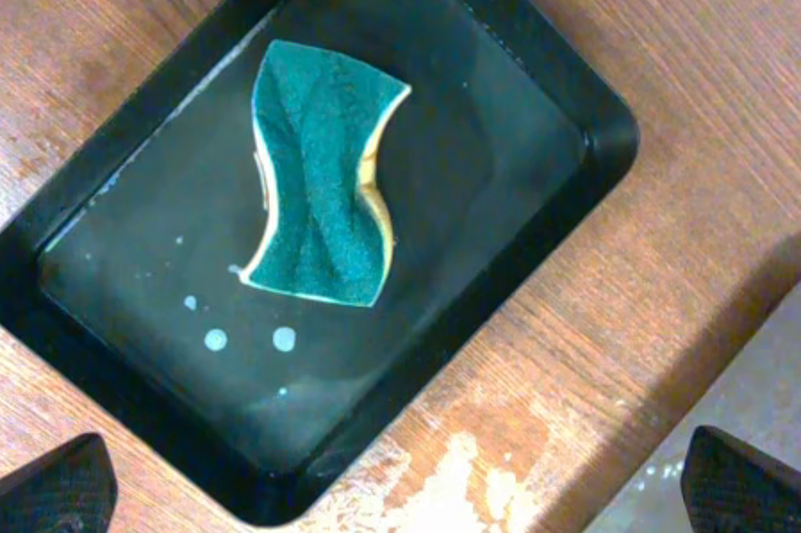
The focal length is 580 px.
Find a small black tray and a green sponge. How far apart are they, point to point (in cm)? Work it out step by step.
Small black tray: at (65, 321), depth ≈ 28.6 cm
Green sponge: at (322, 177), depth ≈ 26.9 cm
Difference across the image ≈ 14.7 cm
Depth difference = 28.6 - 26.9 = 1.7 cm
Total distance = sqrt(difference across the image^2 + depth difference^2) = sqrt(14.7^2 + 1.7^2) = 14.8 cm
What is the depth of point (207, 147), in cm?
29.0
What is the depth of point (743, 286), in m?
0.34
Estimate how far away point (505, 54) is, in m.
0.31
